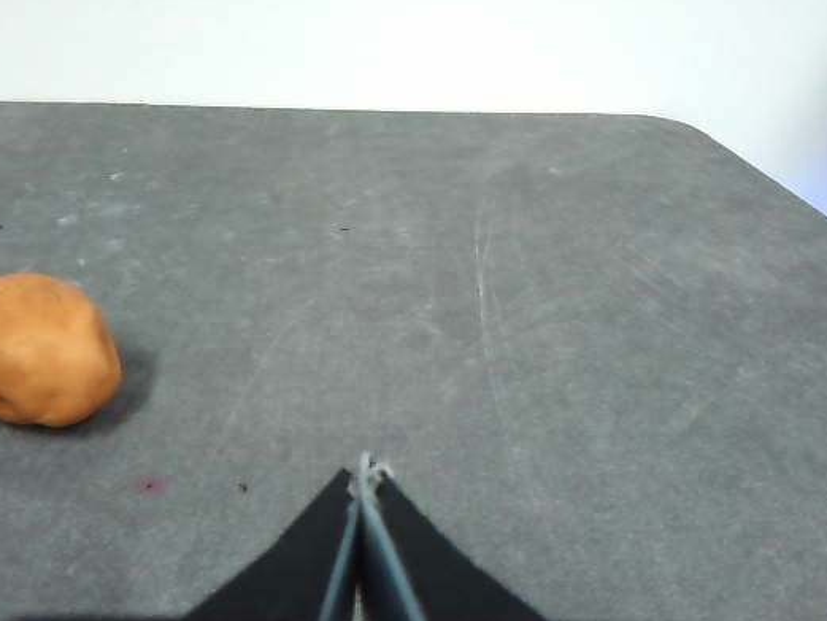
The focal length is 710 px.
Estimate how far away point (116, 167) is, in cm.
56.7
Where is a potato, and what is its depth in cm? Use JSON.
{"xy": [19, 350], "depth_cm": 28.1}
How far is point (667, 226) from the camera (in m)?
0.522
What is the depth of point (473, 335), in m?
0.391
